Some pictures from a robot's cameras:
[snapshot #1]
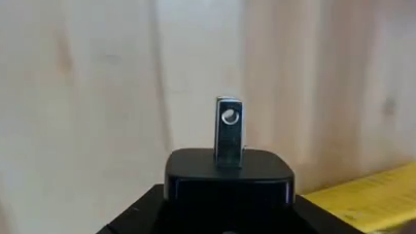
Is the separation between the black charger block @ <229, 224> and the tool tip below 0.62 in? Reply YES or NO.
NO
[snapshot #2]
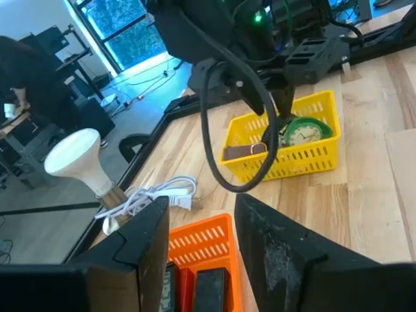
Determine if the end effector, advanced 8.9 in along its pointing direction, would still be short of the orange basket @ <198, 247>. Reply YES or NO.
NO
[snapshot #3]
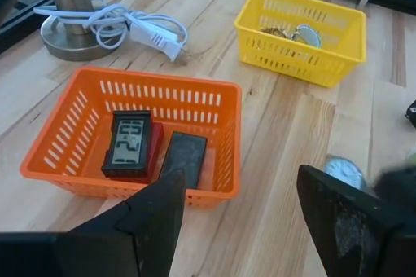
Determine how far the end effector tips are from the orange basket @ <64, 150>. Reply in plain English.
That's about 7.1 in.
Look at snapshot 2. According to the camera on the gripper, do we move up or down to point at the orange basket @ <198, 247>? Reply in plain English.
Direction: down.
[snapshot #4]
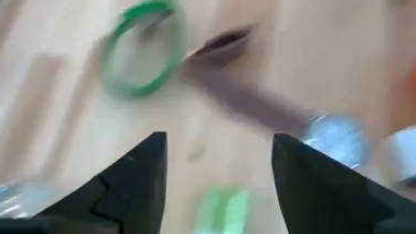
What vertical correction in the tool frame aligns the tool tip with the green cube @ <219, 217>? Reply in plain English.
You need 3.2 in down.
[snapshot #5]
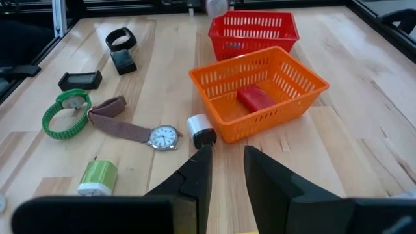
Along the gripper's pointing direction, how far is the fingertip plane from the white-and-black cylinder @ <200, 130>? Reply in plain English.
5.6 in ahead.
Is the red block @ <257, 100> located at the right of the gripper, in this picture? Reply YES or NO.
YES
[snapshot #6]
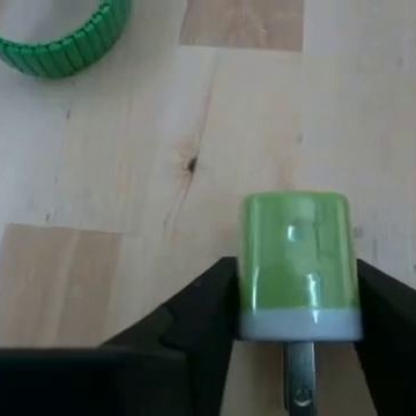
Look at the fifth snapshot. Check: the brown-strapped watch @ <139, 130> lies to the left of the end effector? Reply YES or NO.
YES
